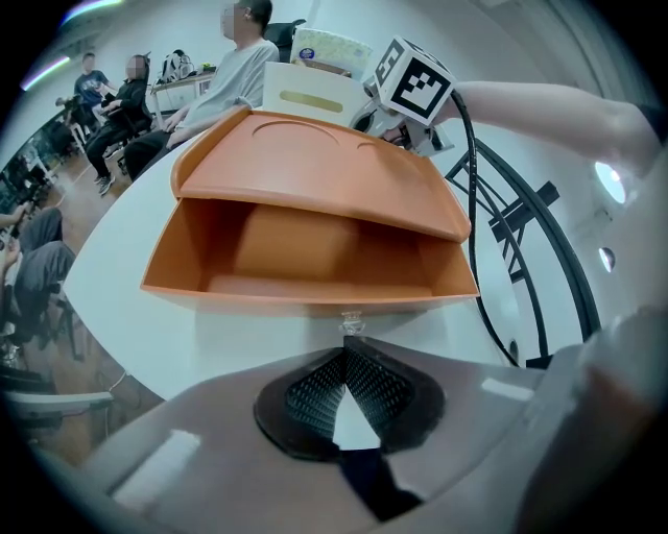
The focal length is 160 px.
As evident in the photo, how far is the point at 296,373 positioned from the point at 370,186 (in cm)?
12.8

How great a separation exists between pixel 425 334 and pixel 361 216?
153mm

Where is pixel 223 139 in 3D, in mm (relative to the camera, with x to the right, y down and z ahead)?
(-89, -98, 87)

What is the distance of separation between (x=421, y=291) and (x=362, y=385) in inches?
5.24

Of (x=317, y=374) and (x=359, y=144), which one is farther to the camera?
(x=359, y=144)

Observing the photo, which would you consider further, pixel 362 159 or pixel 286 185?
pixel 362 159

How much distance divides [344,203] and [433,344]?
180mm

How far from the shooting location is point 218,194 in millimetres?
69

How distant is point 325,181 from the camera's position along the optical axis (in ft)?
0.316

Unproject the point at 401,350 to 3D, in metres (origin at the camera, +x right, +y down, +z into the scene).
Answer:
(0.035, 0.049, 0.079)

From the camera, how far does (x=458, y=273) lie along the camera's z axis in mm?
148

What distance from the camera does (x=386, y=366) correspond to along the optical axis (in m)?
0.066

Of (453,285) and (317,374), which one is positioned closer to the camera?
(317,374)

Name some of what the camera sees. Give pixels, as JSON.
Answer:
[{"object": "tray", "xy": [303, 261]}]

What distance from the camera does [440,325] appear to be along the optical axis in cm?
16.9

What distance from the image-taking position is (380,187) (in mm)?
115

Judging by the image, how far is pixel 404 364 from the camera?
6.4 centimetres

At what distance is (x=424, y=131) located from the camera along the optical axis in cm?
13.7
